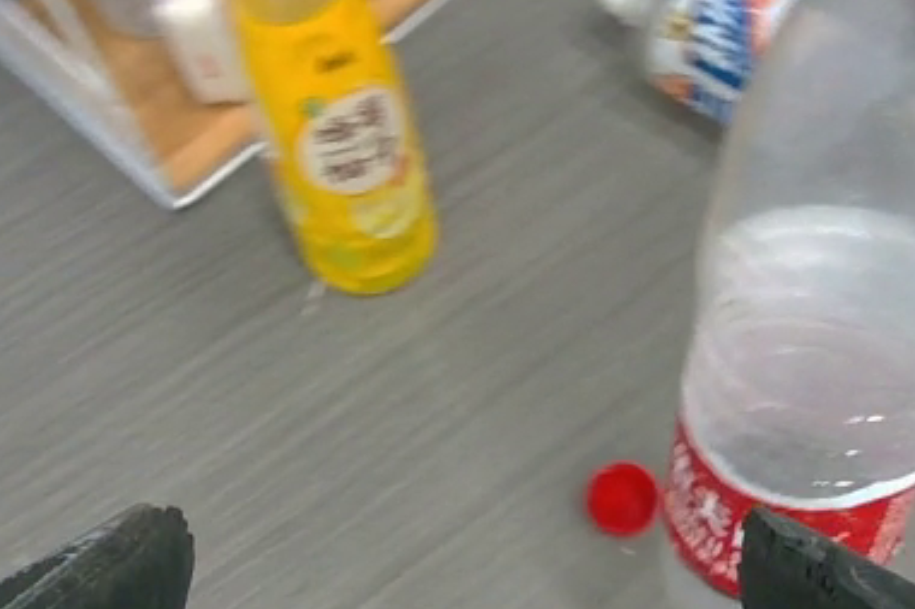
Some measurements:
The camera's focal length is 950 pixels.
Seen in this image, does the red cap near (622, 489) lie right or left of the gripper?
right
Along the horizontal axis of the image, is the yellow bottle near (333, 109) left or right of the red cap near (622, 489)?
left
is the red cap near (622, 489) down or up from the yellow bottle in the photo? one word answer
down
